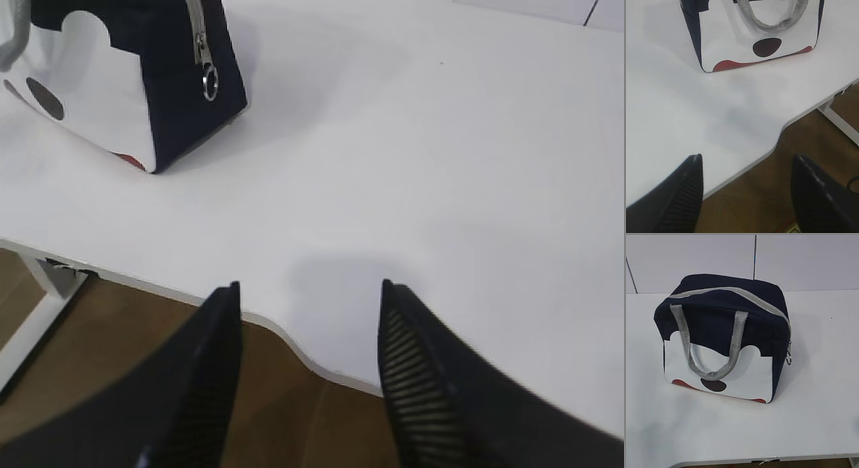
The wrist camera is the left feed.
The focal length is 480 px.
- Tell me how far the end effector's fingertips are from the lunch bag at column 147, row 88. [m] Number only.
= 0.319
